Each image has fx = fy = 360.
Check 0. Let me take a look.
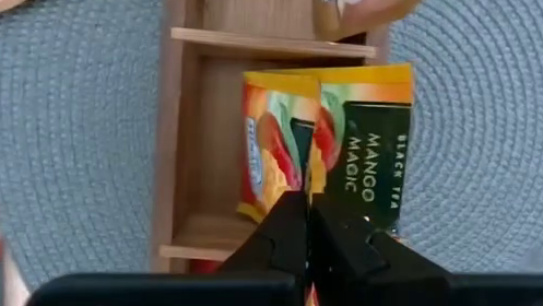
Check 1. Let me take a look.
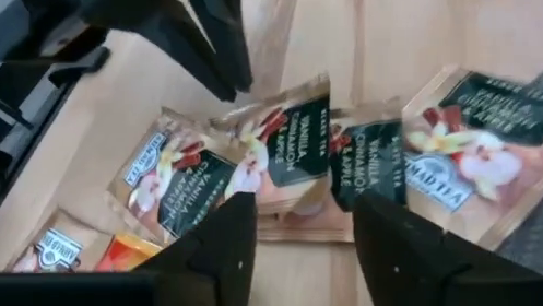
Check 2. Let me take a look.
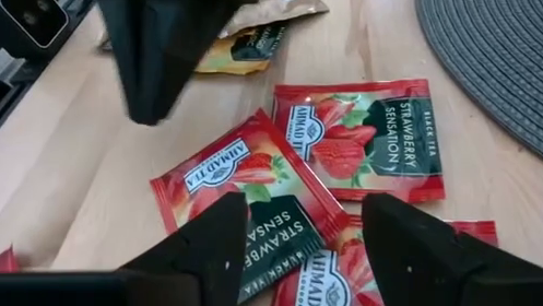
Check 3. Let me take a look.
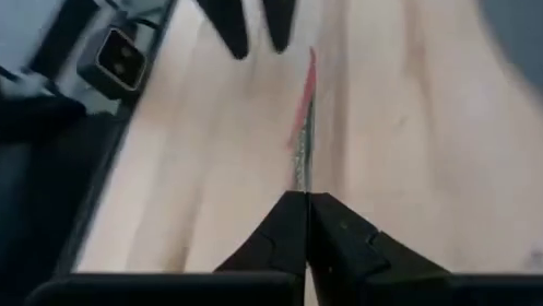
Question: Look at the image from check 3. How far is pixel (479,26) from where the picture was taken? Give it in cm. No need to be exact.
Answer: 21 centimeters

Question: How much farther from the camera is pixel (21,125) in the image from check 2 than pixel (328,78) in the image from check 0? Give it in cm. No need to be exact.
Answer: 10 centimeters

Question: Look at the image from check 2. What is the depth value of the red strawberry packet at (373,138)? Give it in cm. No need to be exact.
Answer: 16 centimeters

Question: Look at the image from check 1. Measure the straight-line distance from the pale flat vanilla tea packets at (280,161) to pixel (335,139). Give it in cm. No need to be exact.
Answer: 3 centimeters

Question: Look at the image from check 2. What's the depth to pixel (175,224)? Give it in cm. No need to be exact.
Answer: 15 centimeters

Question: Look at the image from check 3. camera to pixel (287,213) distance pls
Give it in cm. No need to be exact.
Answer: 9 centimeters

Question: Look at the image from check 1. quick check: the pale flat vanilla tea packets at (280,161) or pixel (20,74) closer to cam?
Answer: the pale flat vanilla tea packets at (280,161)

